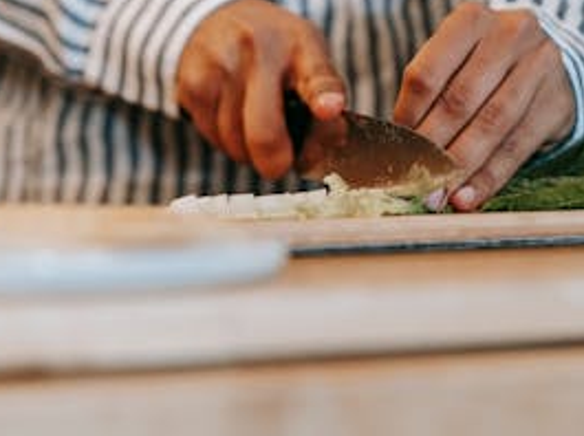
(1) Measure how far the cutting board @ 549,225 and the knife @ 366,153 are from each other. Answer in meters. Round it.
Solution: Close to 0.2 m.
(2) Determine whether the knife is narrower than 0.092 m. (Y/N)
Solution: Y
